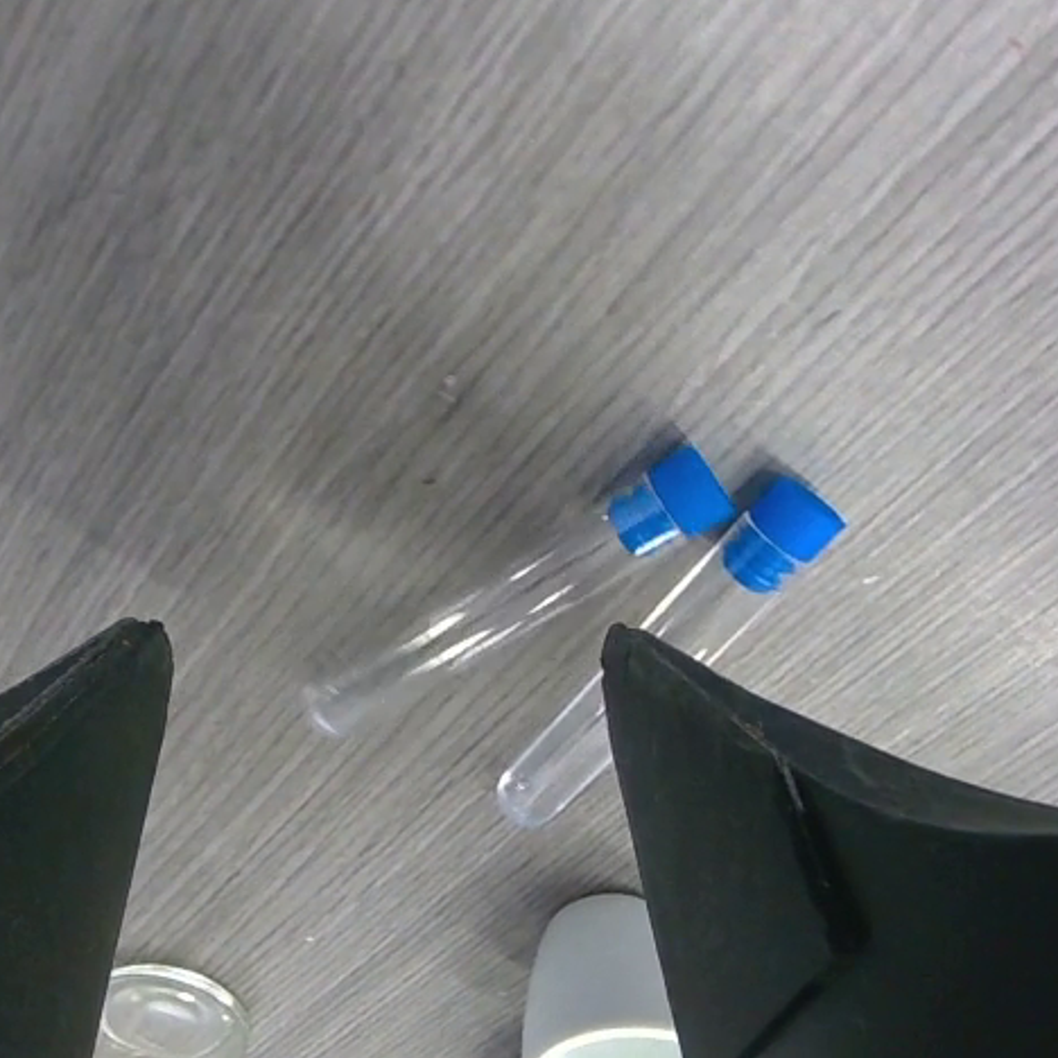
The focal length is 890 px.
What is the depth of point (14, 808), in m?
0.088
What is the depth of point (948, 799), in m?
0.075
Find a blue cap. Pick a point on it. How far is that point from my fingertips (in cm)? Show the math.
Where the fingertips would meet: at (384, 636), depth ≈ 14.9 cm
Blue cap: at (681, 498), depth ≈ 13.7 cm
Forward = object depth - fingertip depth = 13.7 - 14.9 = -1.2 cm
Right of the fingertips ≈ 4.6 cm
Down from the fingertips ≈ -2.3 cm
Distance = √(forward² + right² + down²) = √((-1.2)² + 4.6² + (-2.3)²) = 5.3 cm
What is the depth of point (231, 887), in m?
0.201
